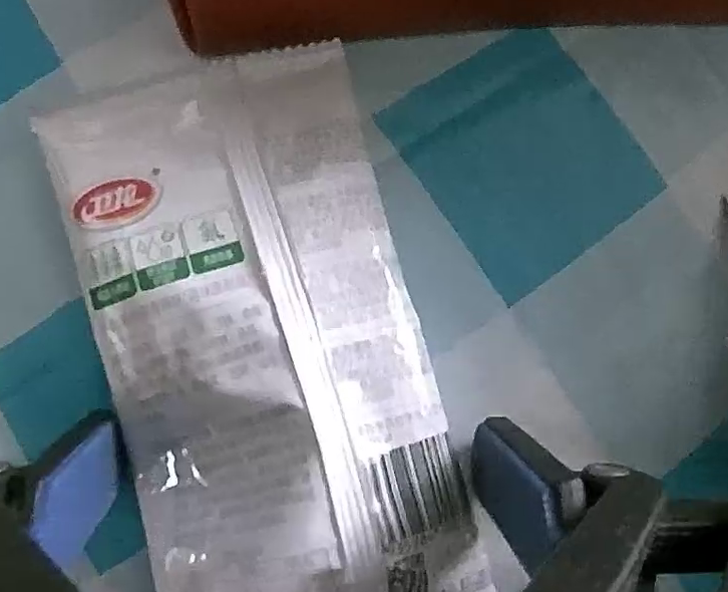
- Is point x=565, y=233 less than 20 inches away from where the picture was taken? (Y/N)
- Y
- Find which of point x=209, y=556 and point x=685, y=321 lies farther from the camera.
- point x=685, y=321
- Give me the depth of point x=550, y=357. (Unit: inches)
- approximately 7.1 inches
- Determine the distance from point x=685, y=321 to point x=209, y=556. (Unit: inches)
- approximately 5.1 inches
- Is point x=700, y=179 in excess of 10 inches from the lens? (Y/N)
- N
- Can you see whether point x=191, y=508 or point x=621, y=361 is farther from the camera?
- point x=621, y=361
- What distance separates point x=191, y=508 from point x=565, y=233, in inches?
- approximately 4.4 inches
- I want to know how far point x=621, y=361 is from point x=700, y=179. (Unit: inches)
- approximately 2.2 inches
